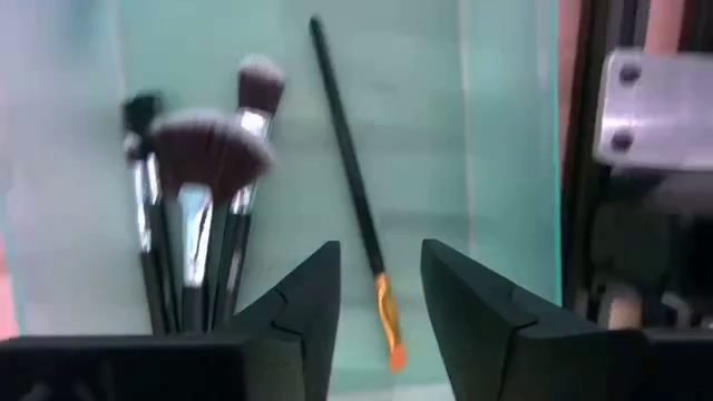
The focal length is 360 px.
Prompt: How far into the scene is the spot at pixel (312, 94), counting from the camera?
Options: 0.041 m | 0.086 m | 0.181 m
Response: 0.181 m

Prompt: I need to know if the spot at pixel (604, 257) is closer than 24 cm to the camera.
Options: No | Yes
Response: Yes

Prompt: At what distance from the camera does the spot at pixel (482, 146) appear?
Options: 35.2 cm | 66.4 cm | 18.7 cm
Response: 18.7 cm

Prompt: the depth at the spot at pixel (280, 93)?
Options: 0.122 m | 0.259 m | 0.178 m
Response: 0.178 m

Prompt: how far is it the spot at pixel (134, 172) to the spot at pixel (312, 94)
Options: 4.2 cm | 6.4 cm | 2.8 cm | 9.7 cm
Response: 9.7 cm

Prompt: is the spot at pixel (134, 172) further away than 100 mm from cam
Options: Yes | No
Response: Yes

